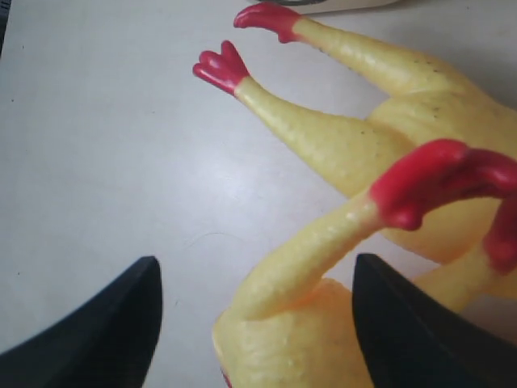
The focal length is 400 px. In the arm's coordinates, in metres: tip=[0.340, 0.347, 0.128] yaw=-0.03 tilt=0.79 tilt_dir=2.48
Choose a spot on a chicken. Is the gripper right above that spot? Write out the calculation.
Chicken: at (433, 103)
Spot straight below the gripper: (313, 270)
Error right in the picture ≈ 0.030 m
Error up in the picture ≈ 0.069 m
Picture right, in the arm's axes = (cos(yaw), sin(yaw)) = (cos(-0.03), sin(-0.03)) = (1.000, -0.030)
Picture up, in the arm's axes = (-sin(yaw), cos(yaw)) = (0.030, 1.000)
Move = error right × picture right + error up × picture up = 0.030 × (1.000, -0.030) + 0.069 × (0.030, 1.000) = (0.032, 0.068) m
Target = tip + move = (0.340, 0.347) + (0.032, 0.068) = (0.372, 0.415) m
Distance to move = √(0.032² + 0.068²) = 0.075 m
Lined up (within 0.02 m)? 0.075 ≥ 0.02, so no
